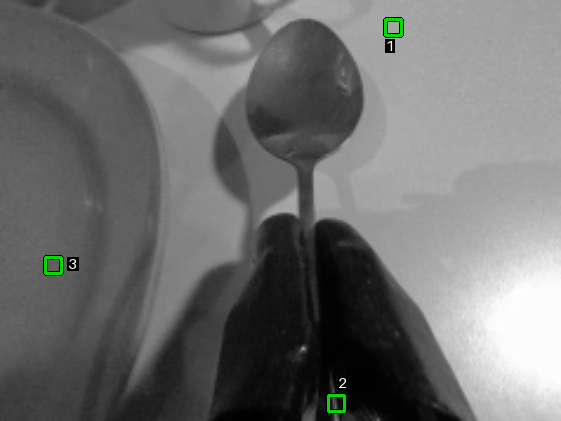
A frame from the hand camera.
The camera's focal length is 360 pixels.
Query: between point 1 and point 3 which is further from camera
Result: point 1
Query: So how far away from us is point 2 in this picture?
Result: 69 mm
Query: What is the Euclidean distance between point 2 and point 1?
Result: 149 mm
